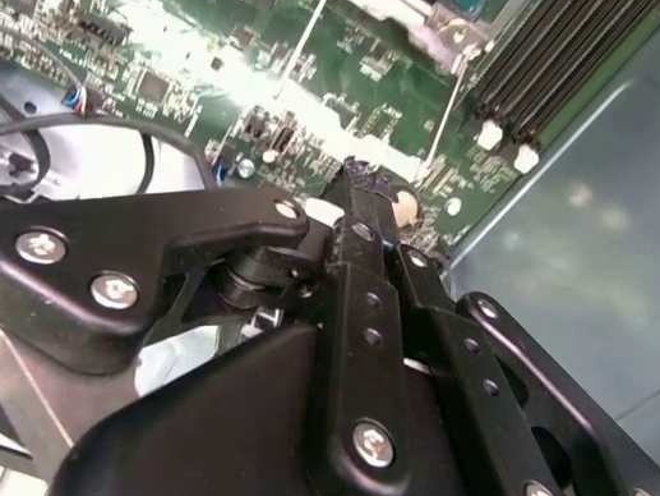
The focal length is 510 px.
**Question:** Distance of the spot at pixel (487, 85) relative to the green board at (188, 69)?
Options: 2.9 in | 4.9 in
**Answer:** 4.9 in

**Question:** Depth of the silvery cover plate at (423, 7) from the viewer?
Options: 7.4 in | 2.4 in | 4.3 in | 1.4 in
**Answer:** 7.4 in

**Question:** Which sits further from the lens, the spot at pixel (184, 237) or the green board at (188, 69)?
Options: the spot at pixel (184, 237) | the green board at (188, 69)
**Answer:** the green board at (188, 69)

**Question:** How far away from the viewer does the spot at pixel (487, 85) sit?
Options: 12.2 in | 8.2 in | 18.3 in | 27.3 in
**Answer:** 8.2 in

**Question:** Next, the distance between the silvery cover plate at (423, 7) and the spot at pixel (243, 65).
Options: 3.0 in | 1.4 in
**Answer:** 3.0 in

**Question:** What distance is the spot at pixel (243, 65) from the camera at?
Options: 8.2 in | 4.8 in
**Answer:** 8.2 in

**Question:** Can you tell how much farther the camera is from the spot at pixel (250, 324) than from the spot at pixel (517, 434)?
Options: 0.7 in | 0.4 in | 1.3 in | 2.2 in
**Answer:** 1.3 in

